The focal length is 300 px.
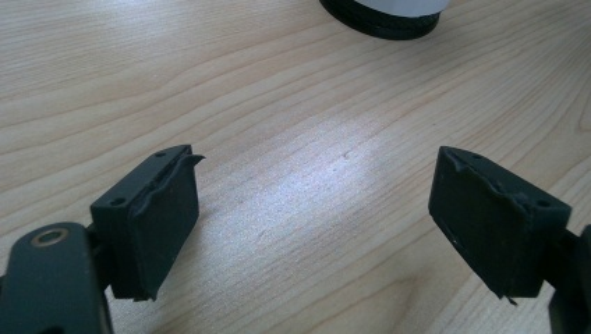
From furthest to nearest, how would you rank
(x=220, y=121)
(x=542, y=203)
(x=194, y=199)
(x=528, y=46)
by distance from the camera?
(x=528, y=46)
(x=220, y=121)
(x=194, y=199)
(x=542, y=203)

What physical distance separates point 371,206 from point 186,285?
0.242ft

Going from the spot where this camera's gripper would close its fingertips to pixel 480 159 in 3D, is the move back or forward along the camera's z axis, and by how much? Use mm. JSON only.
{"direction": "back", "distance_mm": 28}

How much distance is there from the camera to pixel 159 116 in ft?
0.416

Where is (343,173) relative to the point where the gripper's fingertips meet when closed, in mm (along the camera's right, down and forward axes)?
(10, 1, 16)

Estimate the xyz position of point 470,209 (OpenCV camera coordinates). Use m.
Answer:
(0.046, 0.011, 0.079)

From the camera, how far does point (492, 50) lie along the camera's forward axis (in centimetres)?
19.1

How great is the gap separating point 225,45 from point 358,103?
0.074 m

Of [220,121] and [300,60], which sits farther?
[300,60]

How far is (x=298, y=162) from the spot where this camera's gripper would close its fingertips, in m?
0.018

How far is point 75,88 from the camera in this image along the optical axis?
5.00 inches

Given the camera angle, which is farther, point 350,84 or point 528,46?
point 528,46

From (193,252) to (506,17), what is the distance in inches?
10.11

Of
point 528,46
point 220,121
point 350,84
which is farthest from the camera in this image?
point 528,46

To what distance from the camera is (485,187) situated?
73 mm

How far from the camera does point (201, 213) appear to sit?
0.109 m

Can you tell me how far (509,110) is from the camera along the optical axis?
0.164 meters

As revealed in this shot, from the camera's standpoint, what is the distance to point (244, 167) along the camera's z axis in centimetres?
12.1

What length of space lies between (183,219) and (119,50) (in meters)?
0.101

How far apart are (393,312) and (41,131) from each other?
0.479 ft

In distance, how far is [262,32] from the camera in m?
0.164

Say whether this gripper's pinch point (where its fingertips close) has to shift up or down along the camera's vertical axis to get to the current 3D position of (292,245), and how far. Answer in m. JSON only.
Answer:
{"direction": "down", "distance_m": 0.026}

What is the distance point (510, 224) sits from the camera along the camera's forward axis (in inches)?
2.59

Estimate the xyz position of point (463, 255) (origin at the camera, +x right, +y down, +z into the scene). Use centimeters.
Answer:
(4.6, 2.4, 8.3)

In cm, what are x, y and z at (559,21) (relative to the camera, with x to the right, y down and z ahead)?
(19.7, -10.9, 22.5)

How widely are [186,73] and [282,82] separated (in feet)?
0.148

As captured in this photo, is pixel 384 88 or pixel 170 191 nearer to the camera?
pixel 170 191
